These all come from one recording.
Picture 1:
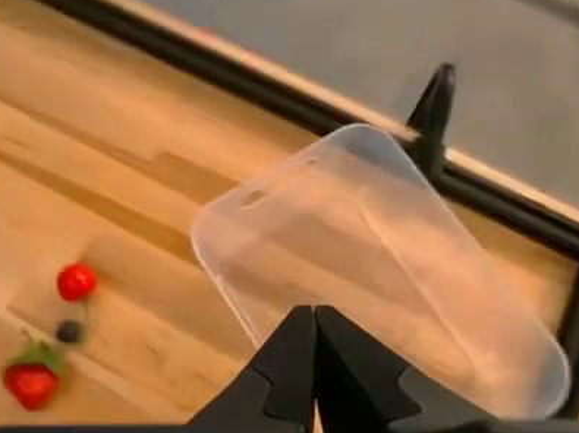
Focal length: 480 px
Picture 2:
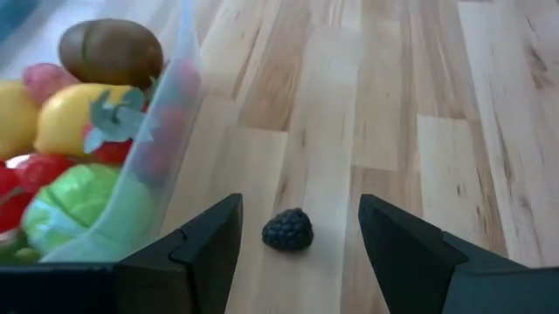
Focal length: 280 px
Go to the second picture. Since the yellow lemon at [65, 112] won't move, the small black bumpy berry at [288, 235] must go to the left in the image to meet it.
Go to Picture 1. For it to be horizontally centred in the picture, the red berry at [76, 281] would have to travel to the right.
